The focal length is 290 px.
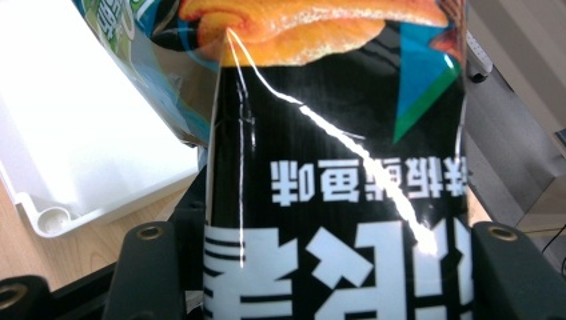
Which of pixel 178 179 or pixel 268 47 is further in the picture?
pixel 178 179

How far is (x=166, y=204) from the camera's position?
0.280 m

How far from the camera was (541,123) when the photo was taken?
44.03 inches

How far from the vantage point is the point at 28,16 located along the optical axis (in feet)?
0.950

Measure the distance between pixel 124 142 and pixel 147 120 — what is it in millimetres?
32

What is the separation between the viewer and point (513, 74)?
110.3 centimetres

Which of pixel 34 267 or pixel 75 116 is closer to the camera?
pixel 34 267

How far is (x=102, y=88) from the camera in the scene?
0.292 metres

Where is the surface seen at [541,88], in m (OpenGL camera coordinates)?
(0.962, 0.267, -1.066)

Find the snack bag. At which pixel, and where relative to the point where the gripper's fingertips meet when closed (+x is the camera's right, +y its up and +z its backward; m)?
(334,175), offset (0.001, 0.005, 0.057)

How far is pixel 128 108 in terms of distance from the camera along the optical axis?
29.5cm

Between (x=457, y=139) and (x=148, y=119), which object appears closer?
(x=457, y=139)

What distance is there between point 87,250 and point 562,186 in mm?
2088

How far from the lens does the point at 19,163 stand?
9.32 inches

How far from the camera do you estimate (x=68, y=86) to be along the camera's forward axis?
280 millimetres

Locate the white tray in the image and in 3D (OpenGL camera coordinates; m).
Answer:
(68, 152), at (-0.194, 0.007, -0.262)

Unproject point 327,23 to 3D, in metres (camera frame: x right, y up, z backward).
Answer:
(0.009, 0.027, -0.057)

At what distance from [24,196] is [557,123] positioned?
4.947 ft

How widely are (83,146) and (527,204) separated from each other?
1880 mm
